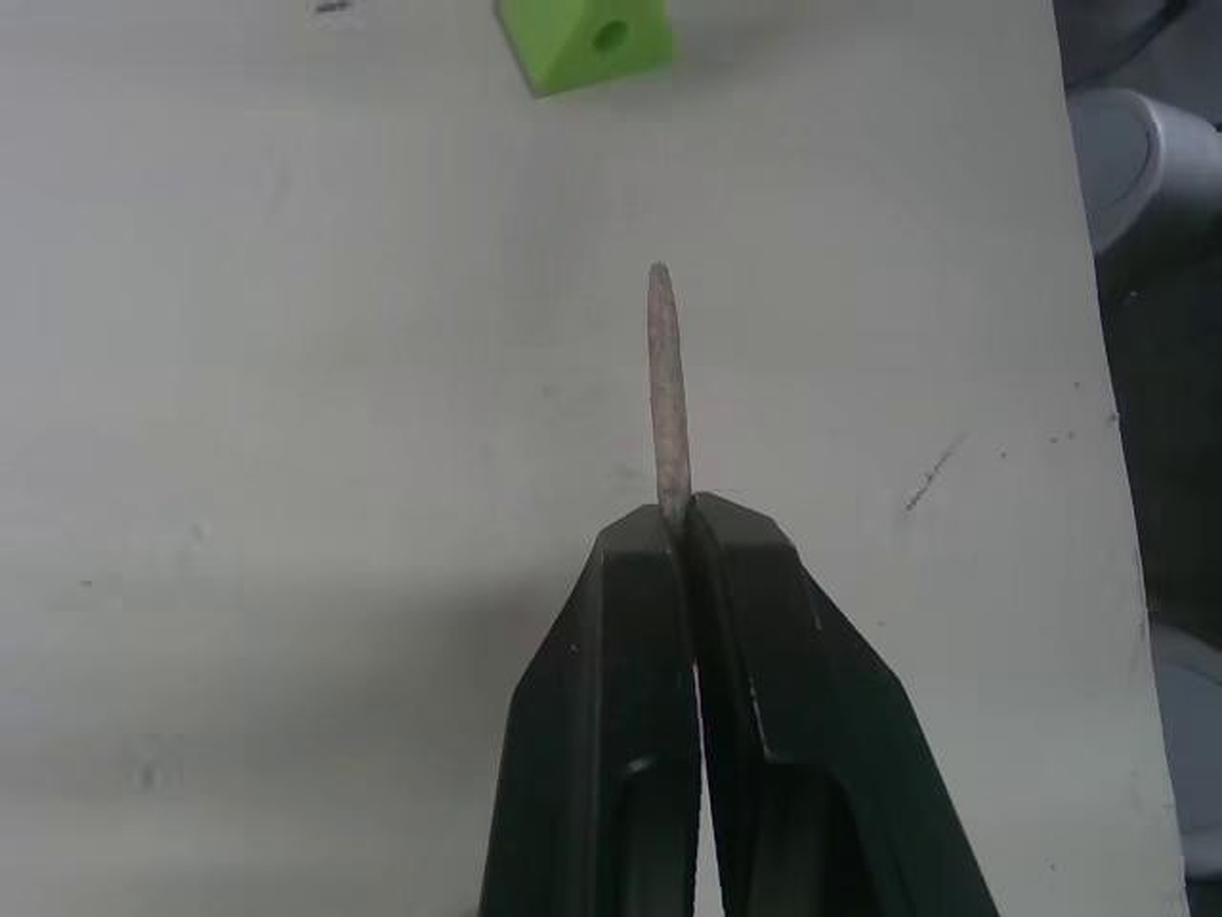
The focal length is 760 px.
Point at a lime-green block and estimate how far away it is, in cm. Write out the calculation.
Pixel: (583, 39)
Edge pixels: (510, 47), (673, 47)
Apparent size = 673 - 510 = 163 px
Real size ≈ 3.4 cm
Depth = focal length · real size / apparent size = 760 · 3.4 / 163 = 15.9 cm
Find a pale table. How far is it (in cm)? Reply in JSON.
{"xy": [289, 480], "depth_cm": 12.6}
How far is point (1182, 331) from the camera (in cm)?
30.1
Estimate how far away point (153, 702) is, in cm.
11.4
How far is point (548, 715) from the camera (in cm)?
6.5
